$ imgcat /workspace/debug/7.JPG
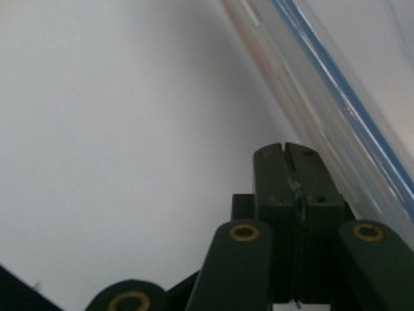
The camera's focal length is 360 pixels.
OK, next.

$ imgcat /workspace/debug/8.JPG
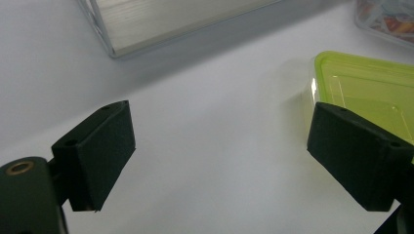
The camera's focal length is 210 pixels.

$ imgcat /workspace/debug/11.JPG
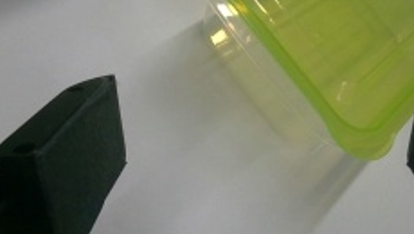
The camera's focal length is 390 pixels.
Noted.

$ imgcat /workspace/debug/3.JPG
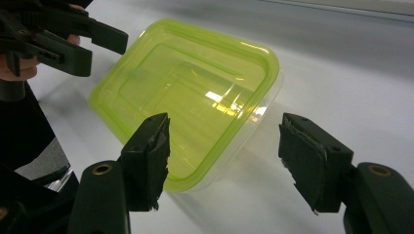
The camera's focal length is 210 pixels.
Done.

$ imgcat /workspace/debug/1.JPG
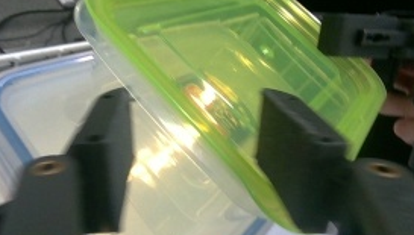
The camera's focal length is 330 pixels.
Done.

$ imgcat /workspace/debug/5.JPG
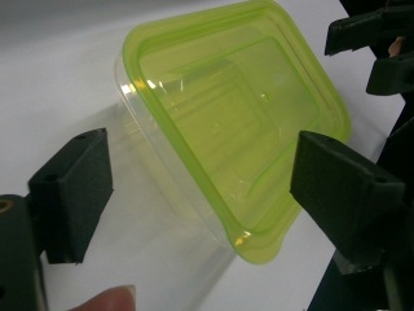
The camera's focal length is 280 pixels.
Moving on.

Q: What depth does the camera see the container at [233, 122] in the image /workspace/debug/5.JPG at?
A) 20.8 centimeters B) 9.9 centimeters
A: A) 20.8 centimeters
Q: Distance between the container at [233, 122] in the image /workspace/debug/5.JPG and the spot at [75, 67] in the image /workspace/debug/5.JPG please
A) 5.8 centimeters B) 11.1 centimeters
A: B) 11.1 centimeters
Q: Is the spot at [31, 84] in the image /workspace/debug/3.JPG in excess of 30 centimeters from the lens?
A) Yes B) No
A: A) Yes
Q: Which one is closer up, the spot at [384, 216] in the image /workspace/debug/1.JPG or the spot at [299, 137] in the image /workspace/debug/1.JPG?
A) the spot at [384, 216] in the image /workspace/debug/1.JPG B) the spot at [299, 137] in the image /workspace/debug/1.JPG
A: A) the spot at [384, 216] in the image /workspace/debug/1.JPG
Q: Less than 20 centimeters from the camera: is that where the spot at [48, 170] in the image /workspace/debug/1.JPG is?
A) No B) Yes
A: B) Yes
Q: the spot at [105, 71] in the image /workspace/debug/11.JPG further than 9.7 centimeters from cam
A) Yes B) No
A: A) Yes
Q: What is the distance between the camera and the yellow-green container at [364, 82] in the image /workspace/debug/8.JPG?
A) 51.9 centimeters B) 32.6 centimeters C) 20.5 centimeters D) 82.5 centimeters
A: C) 20.5 centimeters
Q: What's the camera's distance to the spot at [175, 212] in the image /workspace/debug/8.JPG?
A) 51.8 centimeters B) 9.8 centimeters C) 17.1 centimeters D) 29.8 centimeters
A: C) 17.1 centimeters
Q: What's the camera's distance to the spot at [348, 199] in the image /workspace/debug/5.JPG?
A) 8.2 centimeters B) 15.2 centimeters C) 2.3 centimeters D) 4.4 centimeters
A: A) 8.2 centimeters
